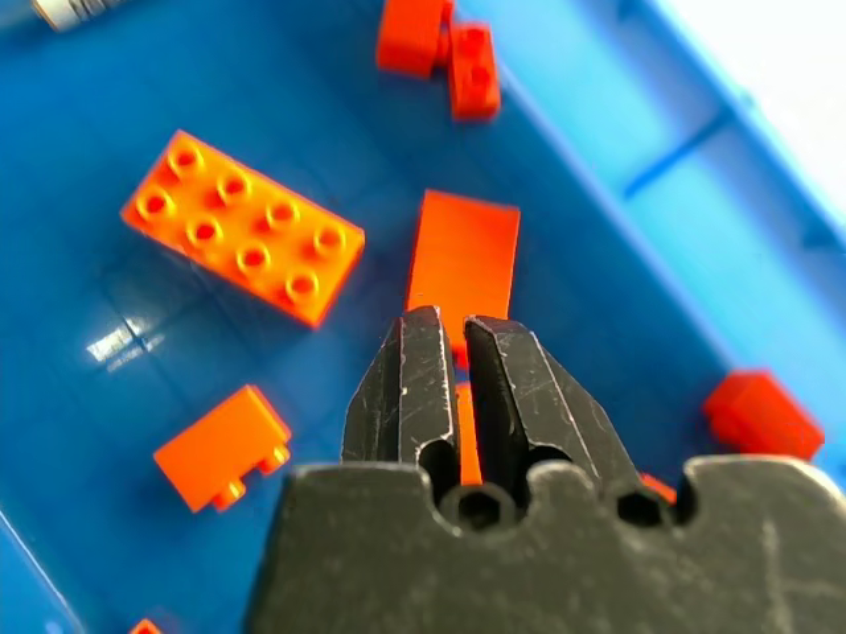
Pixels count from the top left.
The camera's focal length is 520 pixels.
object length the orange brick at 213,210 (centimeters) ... 6
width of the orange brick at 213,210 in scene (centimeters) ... 3
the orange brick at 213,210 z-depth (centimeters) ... 14
